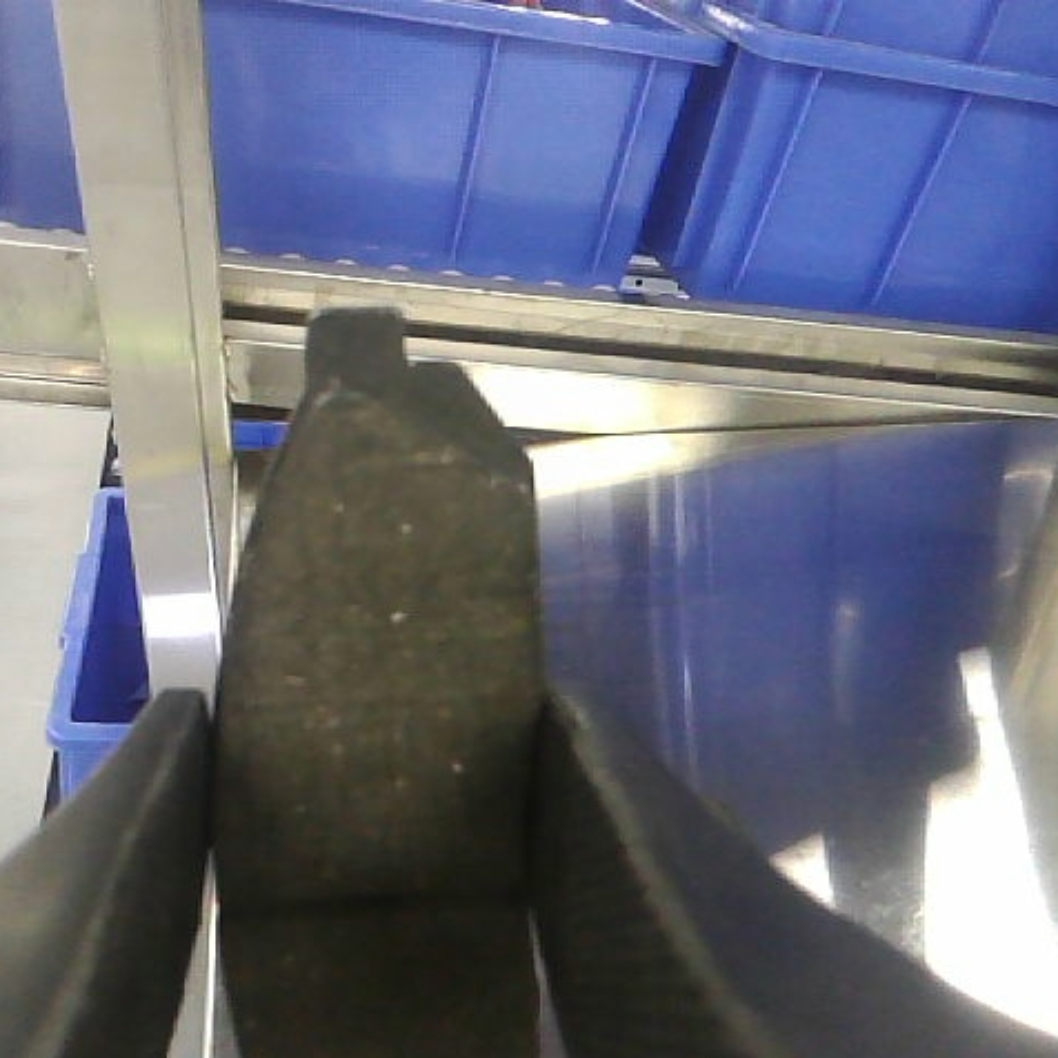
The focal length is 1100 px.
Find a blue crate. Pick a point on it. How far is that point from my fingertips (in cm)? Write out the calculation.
Where the fingertips would meet: at (384, 759), depth ≈ 12.0 cm
Blue crate: at (843, 176), depth ≈ 69.5 cm
Forward = object depth − fingertip depth = 69.5 − 12.0 = 57.5 cm
Right of the fingertips ≈ 28.8 cm
Down from the fingertips ≈ -22.4 cm
Total distance = √(forward² + right² + down²) = √(57.5² + 28.8² + (-22.4)²) = 68.1 cm
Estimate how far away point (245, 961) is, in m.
0.12
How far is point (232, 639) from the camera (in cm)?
10.9
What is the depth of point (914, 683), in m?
0.48
